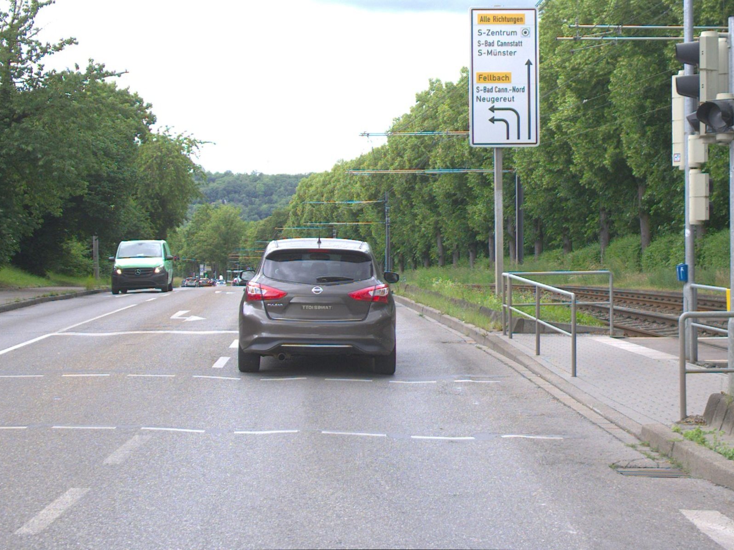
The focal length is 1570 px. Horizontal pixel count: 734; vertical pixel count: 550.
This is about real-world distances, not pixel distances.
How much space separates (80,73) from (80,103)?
1.02m

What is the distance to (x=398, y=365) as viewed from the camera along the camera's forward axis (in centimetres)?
1704

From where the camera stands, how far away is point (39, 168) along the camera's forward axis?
5044cm

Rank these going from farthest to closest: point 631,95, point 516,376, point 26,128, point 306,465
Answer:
1. point 631,95
2. point 26,128
3. point 516,376
4. point 306,465

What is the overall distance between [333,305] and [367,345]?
56 centimetres

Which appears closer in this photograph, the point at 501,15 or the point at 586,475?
the point at 586,475

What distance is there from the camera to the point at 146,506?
29.6 ft

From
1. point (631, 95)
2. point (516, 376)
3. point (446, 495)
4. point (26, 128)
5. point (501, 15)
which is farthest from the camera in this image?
point (631, 95)

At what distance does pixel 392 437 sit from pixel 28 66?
135ft

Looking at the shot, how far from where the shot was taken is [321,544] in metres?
7.97

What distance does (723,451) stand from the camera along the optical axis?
36.3 ft

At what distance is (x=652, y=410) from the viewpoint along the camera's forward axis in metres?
14.3

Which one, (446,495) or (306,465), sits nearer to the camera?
(446,495)

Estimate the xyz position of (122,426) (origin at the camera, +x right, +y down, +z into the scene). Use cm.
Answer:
(-196, 120, 1261)

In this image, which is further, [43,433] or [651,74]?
[651,74]

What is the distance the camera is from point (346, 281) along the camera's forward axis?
55.0ft

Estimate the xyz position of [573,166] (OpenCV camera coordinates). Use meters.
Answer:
(9.09, -4.74, 69.15)

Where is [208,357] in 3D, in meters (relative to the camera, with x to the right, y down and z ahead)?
(-1.97, 1.01, 19.53)

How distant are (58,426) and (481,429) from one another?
3.49m

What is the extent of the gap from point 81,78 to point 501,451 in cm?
4203

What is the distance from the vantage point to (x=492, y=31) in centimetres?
2826

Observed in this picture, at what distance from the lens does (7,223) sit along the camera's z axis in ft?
165

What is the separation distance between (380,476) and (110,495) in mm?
1970
